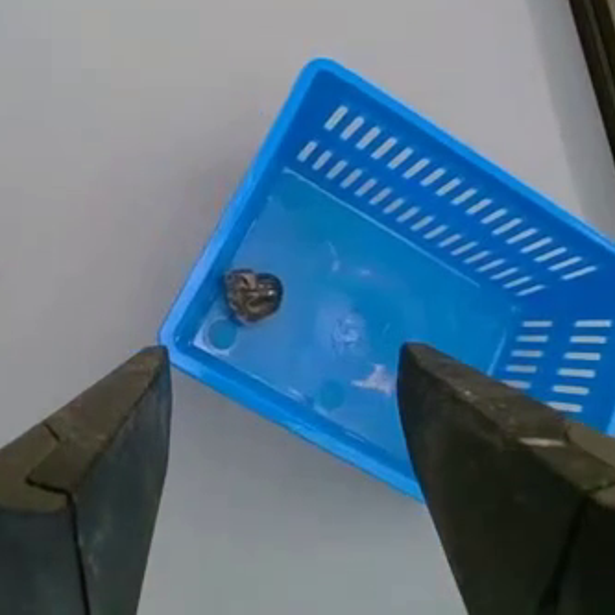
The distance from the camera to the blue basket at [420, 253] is 0.26 m.
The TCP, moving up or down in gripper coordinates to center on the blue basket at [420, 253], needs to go 0.02 m down.
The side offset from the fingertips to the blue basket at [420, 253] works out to 0.07 m right.
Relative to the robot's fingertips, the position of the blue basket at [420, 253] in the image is higher.
